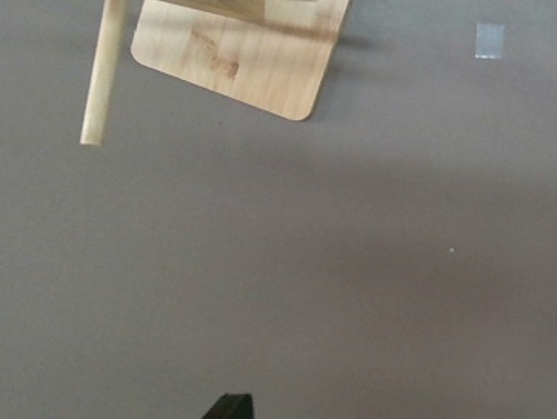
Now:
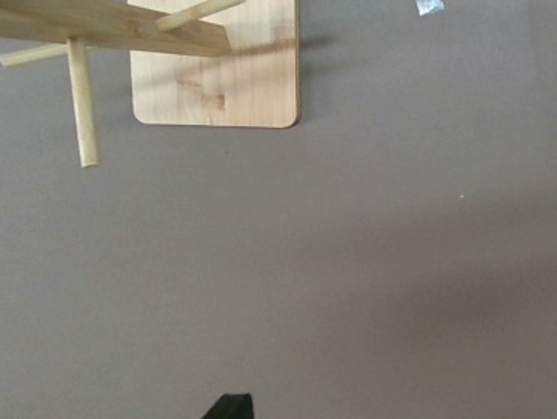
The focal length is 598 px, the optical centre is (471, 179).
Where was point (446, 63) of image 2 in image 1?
[484, 113]
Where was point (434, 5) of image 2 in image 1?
[493, 50]
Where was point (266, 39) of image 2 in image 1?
[306, 22]
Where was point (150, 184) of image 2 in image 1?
[122, 128]
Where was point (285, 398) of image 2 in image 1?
[194, 396]
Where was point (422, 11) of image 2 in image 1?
[478, 52]
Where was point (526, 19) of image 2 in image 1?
out of view
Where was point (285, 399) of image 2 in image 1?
[194, 397]
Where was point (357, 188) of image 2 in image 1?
[348, 207]
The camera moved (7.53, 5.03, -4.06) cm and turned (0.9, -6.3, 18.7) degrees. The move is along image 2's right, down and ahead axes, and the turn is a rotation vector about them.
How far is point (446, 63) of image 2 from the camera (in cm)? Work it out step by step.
Match in image 1: (484, 113)
Lens distortion: small
Corrected for the turn = (484, 113) rotated by (-0.9, 6.3, -18.7) degrees = (528, 111)
Parallax in x = 528 - 446 = 82 px
Pixels from centre = 528 - 471 = 57 px
Depth = (focal length × move right - pixels from centre × move ahead) / parallax = (598 × 7.53 - 57 × (-4.06)) / 82 = (4502.94 - (-231.42)) / 82 = 4734.36 / 82 = 57.7 cm
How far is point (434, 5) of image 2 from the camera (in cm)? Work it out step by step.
Match in image 1: (493, 50)
Lens distortion: small
Corrected for the turn = (493, 50) rotated by (-0.9, 6.3, -18.7) degrees = (517, 48)
Parallax in x = 517 - 434 = 83 px
Pixels from centre = 517 - 471 = 46 px
Depth = (focal length × move right - pixels from centre × move ahead) / parallax = (598 × 7.53 - 46 × (-4.06)) / 83 = (4502.94 - (-186.76)) / 83 = 4689.7 / 83 = 56.5 cm
